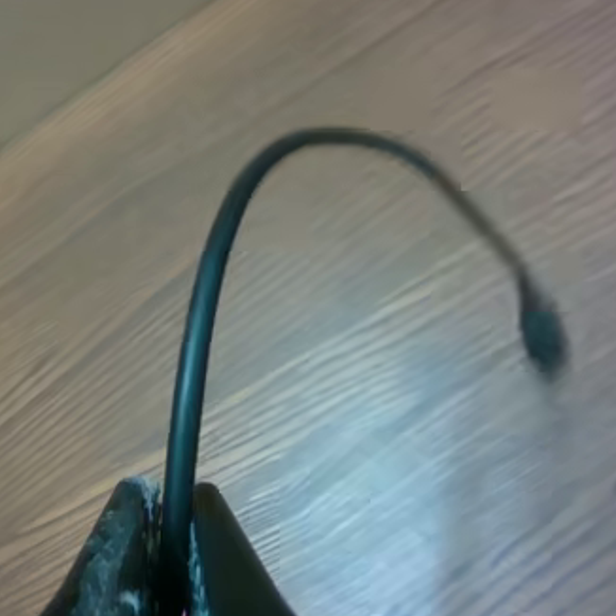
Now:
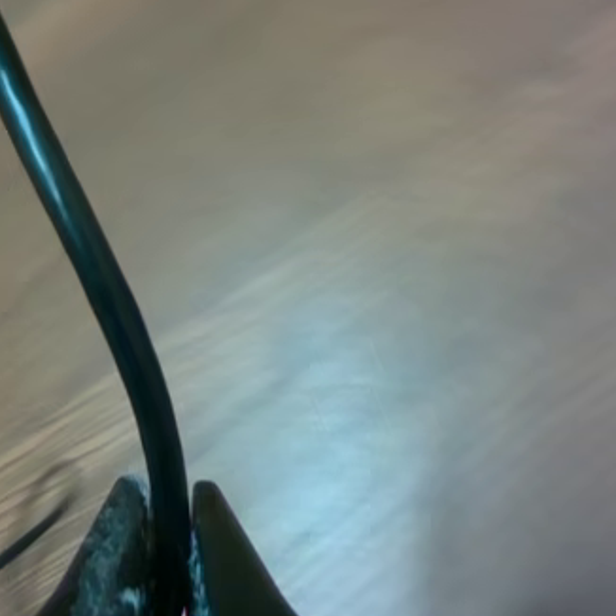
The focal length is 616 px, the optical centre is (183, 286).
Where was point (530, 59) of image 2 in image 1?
out of view
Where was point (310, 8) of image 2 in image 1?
[434, 41]
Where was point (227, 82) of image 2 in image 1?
[349, 110]
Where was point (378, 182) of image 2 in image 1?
[516, 205]
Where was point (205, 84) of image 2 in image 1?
[326, 112]
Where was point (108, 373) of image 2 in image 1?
[229, 392]
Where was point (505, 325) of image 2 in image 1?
out of view
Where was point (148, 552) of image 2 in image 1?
on the gripper
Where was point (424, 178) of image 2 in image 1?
[565, 202]
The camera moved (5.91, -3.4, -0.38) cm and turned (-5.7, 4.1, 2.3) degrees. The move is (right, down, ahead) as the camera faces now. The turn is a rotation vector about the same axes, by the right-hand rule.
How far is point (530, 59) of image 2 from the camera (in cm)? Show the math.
Same point in image 1: out of view, so can't triangulate
Depth by eye ≈ 43.2 cm
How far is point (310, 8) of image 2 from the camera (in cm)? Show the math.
Same point in image 1: (434, 41)
Lens distortion: small
Corrected for the turn = (434, 41) rotated by (5.7, -4.1, -2.3) degrees = (383, -35)
Parallax in x = 383 - 310 = 73 px
Pixels from centre = 383 - 183 = 200 px
Depth = (focal length × move right - pixels from centre × move ahead) / parallax = (616 × 5.91 - 200 × (-0.38)) / 73 = (3640.56 - (-76)) / 73 = 3716.56 / 73 = 50.9 cm
